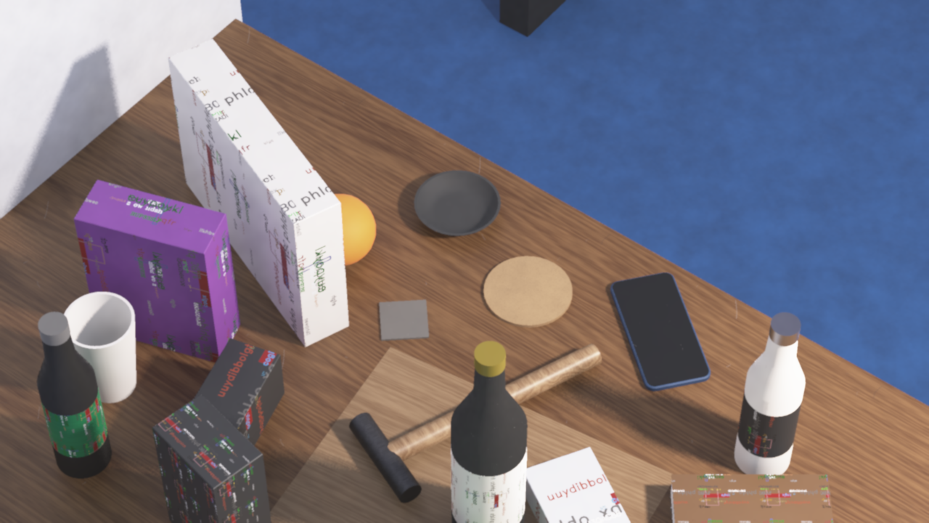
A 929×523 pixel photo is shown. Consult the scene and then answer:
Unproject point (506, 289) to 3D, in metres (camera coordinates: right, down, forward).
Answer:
(0.048, 0.032, 2.537)

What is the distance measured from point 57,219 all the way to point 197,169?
7.11 inches

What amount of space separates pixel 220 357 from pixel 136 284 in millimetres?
124

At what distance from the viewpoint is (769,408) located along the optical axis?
7.475 ft

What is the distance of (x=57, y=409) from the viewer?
2281 mm

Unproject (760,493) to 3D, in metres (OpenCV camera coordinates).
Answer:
(0.310, 0.243, 2.325)

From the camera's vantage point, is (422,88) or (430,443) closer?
(430,443)

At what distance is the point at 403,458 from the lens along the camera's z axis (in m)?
2.38

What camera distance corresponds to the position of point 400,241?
2588 mm

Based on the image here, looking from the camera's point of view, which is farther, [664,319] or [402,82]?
[402,82]

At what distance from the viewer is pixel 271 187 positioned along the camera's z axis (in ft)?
7.74

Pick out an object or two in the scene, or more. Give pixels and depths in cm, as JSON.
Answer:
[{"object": "phone", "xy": [660, 332], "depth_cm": 249.2}, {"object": "cup", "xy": [106, 341], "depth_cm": 244.5}]

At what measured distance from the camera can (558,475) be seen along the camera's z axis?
233.3cm

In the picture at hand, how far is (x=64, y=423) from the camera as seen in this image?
2.30 meters

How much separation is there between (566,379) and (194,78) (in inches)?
20.79

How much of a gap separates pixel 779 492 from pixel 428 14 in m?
1.71

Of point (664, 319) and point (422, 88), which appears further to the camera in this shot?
point (422, 88)

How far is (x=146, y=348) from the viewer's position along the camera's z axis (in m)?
2.49
